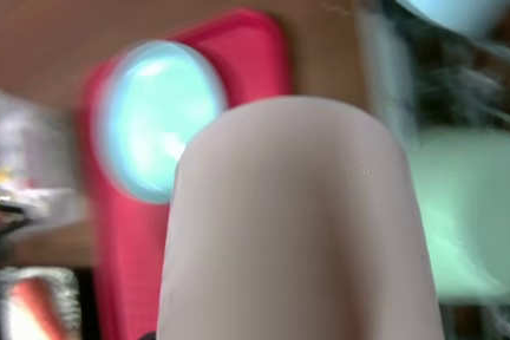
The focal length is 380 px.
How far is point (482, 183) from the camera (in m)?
0.209
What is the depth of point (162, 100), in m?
0.457
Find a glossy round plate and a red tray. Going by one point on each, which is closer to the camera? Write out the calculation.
Glossy round plate: at (164, 99), depth: about 45.5 cm
Red tray: at (239, 40), depth: about 41.0 cm
Depths: 41.0 < 45.5
Closer to the camera: red tray
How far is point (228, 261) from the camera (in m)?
0.074
